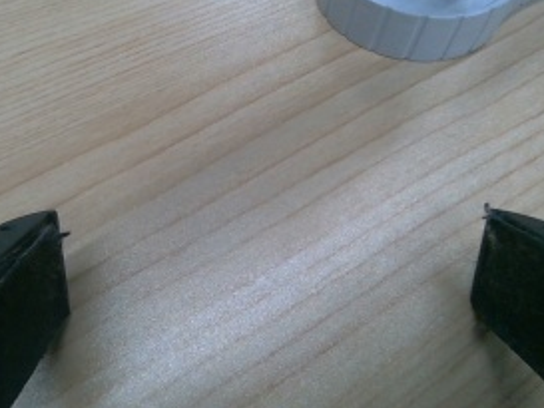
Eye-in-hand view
Which lies at the greater depth: the spot at (417, 355) or the spot at (527, 60)?
[a] the spot at (527, 60) [b] the spot at (417, 355)
=> a
The spot at (291, 333) is how far from the camera?
[a] 0.094 m [b] 0.048 m
=> a
Order the spot at (248, 104) and the spot at (78, 231) by distance to the camera: which is closest?
[a] the spot at (78, 231) [b] the spot at (248, 104)
=> a
Could you estimate how far the spot at (425, 303) is from the camera?
[a] 0.213 m [b] 0.022 m [c] 0.046 m [d] 0.100 m
=> d
